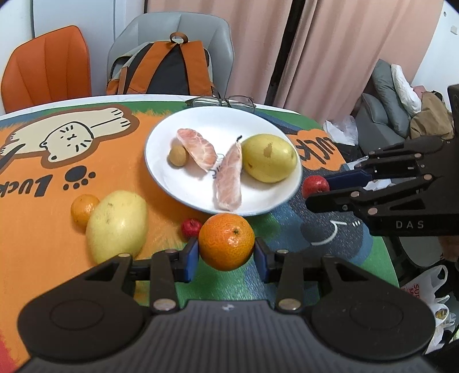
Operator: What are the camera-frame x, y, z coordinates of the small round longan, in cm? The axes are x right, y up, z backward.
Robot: (-6.3, 4.5, -26.4)
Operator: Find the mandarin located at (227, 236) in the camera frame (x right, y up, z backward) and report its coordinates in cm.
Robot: (0.0, -2.9, -13.7)
